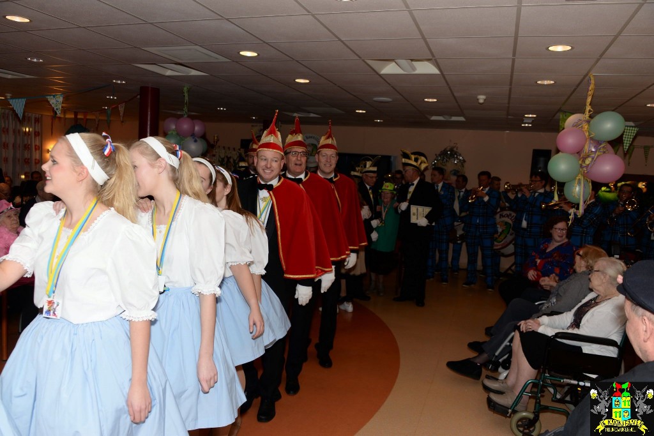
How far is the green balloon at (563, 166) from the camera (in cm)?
487.9
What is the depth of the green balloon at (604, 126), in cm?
466.0
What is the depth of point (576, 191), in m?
5.047
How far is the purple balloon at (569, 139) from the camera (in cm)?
490.2
